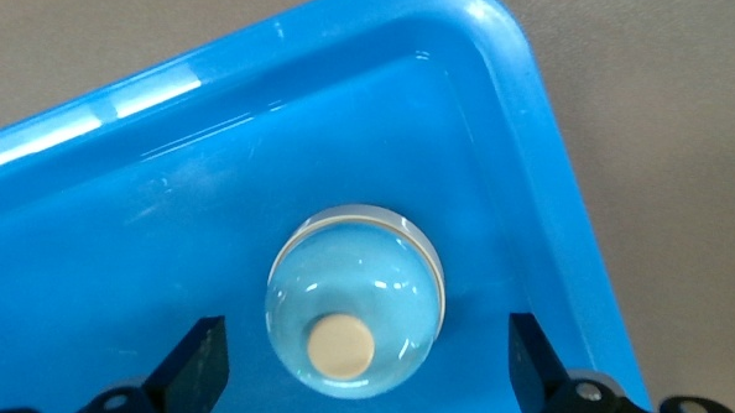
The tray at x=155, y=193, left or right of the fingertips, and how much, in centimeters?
8.2 centimeters to the left, roughly.
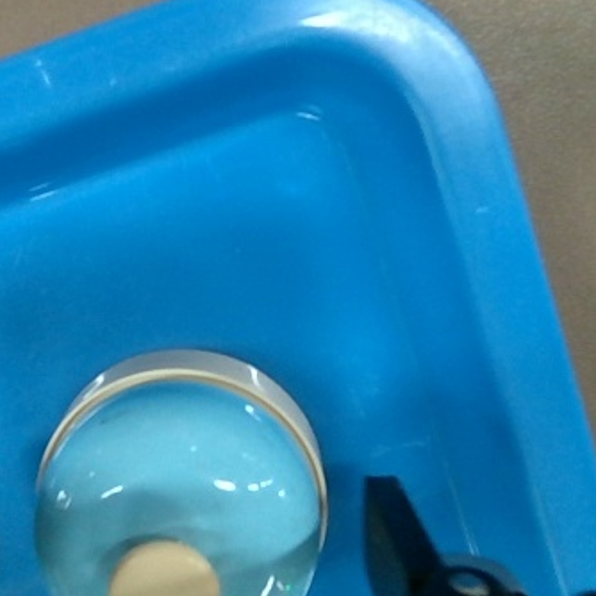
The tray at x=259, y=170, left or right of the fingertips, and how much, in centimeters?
1.9 centimeters to the right, roughly.
